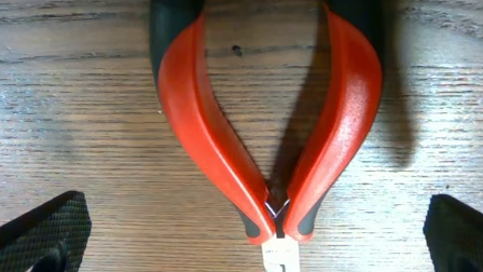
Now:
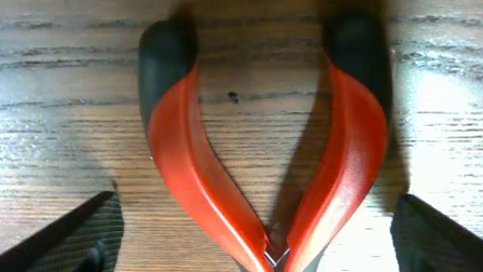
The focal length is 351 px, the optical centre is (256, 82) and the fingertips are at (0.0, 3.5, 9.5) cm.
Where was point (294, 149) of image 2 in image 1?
[295, 103]
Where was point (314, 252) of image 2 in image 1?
[312, 200]
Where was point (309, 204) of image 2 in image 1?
[309, 154]
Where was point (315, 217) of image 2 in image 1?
[314, 165]
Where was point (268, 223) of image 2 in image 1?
[270, 178]
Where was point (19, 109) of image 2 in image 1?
[35, 62]
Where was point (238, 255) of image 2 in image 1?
[242, 203]
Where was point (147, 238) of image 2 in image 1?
[153, 192]
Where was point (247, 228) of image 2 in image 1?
[251, 180]
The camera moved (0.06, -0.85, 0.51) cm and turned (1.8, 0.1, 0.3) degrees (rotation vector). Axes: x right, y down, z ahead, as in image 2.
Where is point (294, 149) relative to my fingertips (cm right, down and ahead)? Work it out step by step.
Same point in image 1: (295, 103)
Lens distortion: small
With the camera's turn undone = (295, 103) rotated by (-1.8, -0.1, -0.3) degrees = (295, 114)
Disparity in y = 114 − 149 = -35 px
Pixels from centre = 114 − 82 = 32 px
Depth = (focal length × move down − pixels from centre × move ahead) ÷ disparity = (351 × (-0.85) − 32 × 0.51) ÷ (-35) = (-298.35 − 16.32) ÷ (-35) = -314.67 ÷ (-35) = 9.0 cm
Right of the camera = (x − centre x) × depth ÷ focal length = (294 − 256) × 9.0 ÷ 351 = 1.0 cm
Down from the camera = (y − centre y) × depth ÷ focal length = (149 − 82) × 9.0 ÷ 351 = 1.7 cm
From the fingertips = (right, down, depth) − fingertips = (1.0, 1.7, 9.0) − (0.0, 3.5, 9.5) = (1.0, -1.8, -0.5) cm
Between the fingers? no
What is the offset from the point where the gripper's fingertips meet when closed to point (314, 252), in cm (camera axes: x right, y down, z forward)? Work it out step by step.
Same point in image 1: (312, 200)
Lens distortion: small
With the camera's turn undone = (312, 200) rotated by (-1.8, -0.1, -0.3) degrees = (313, 212)
Disparity in y = 212 − 252 = -40 px
Pixels from centre = 212 − 82 = 130 px
Depth = (focal length × move down − pixels from centre × move ahead) ÷ disparity = (351 × (-0.85) − 130 × 0.51) ÷ (-40) = (-298.35 − 66.3) ÷ (-40) = -364.65 ÷ (-40) = 9.1 cm
Right of the camera = (x − centre x) × depth ÷ focal length = (314 − 256) × 9.1 ÷ 351 = 1.5 cm
Down from the camera = (y − centre y) × depth ÷ focal length = (252 − 82) × 9.1 ÷ 351 = 4.4 cm
From the fingertips = (right, down, depth) − fingertips = (1.5, 4.4, 9.1) − (0.0, 3.5, 9.5) = (1.5, 0.9, -0.4) cm
Between the fingers? yes
